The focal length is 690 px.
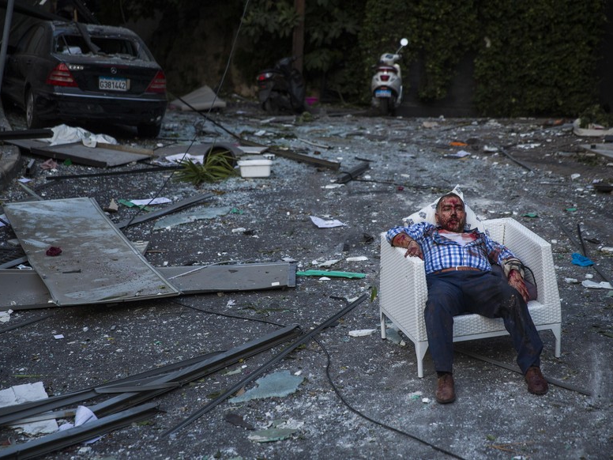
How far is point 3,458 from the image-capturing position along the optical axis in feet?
10.1

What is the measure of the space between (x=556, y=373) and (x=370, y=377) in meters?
1.06

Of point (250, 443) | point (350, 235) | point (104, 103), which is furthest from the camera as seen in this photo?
point (104, 103)

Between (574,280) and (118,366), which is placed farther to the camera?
(574,280)

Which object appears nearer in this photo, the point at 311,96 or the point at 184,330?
the point at 184,330

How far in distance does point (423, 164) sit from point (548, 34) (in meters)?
6.48

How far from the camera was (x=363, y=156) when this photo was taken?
1067 centimetres

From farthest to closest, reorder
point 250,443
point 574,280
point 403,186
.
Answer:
point 403,186
point 574,280
point 250,443

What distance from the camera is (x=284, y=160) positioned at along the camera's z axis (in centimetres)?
1032

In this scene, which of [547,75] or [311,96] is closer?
[547,75]

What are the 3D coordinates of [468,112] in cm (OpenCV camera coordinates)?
(363, -264, 1566)

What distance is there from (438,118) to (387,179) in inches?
264

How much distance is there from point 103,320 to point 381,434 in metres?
2.28

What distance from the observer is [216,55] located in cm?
1958

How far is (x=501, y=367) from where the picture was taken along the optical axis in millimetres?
4014

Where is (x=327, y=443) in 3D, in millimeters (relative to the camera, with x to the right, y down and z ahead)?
(99, 1015, 3299)

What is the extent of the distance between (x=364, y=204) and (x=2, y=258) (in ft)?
12.7

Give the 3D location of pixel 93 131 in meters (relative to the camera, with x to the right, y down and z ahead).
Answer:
(-3.63, -1.68, 11.79)

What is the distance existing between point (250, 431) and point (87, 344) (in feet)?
5.03

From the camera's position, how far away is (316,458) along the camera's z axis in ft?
10.4

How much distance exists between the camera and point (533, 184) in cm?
865

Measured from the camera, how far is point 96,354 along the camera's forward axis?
14.0 feet

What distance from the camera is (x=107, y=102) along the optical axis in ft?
33.7
